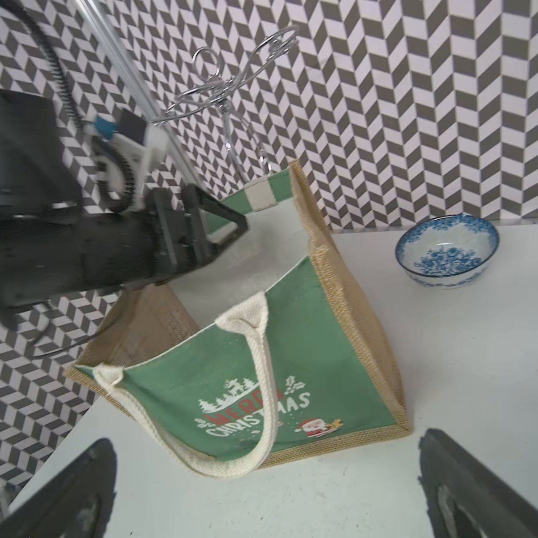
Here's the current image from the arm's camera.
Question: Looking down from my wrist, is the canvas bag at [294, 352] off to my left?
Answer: No.

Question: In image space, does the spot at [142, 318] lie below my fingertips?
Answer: No.

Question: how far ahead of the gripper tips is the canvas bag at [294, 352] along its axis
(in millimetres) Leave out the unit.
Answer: 131

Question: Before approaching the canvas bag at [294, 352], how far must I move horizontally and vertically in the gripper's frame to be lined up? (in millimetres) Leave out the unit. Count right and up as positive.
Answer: [35, -69]

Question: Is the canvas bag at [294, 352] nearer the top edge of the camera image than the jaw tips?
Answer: Yes.

